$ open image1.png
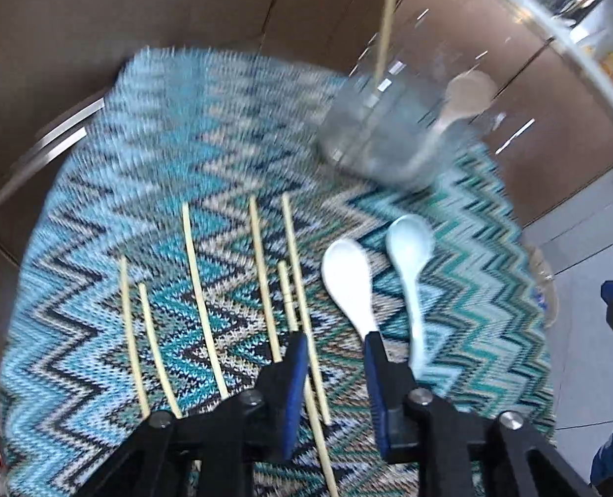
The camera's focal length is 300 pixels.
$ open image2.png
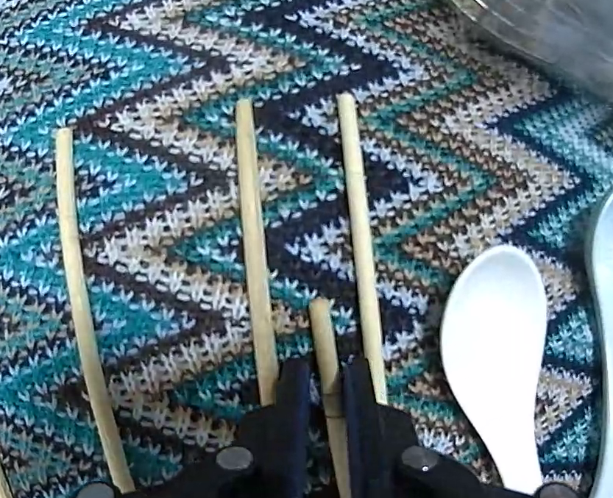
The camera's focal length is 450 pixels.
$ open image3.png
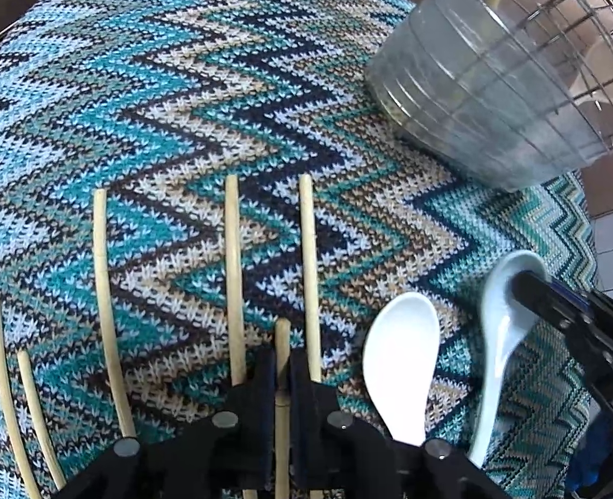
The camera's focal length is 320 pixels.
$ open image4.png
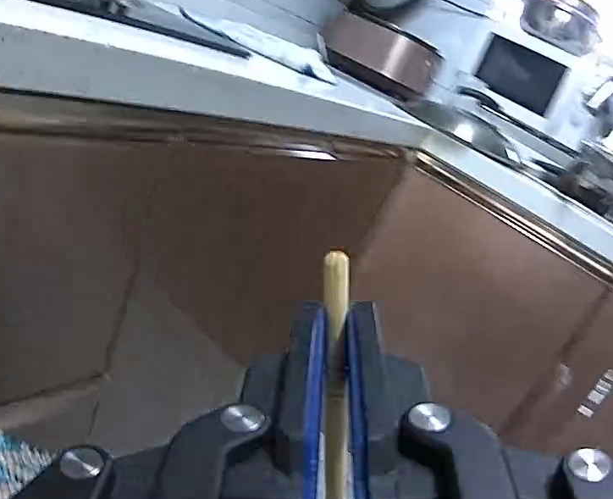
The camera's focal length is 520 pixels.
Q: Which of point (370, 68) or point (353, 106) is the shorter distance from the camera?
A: point (353, 106)
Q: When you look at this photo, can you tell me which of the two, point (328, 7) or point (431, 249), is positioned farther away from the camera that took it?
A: point (328, 7)
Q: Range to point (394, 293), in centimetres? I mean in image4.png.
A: 104.1 cm
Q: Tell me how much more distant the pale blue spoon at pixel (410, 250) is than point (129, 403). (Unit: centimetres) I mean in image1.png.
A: 11.4 cm
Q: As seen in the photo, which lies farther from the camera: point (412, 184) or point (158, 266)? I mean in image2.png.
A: point (412, 184)
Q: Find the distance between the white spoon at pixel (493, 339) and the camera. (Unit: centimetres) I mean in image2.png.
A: 12.7 cm
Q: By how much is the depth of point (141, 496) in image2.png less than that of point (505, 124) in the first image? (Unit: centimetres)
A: 72.6 cm
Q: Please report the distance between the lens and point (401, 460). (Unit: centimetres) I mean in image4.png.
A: 7.9 cm
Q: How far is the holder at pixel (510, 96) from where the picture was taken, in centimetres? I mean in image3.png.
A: 11.4 cm
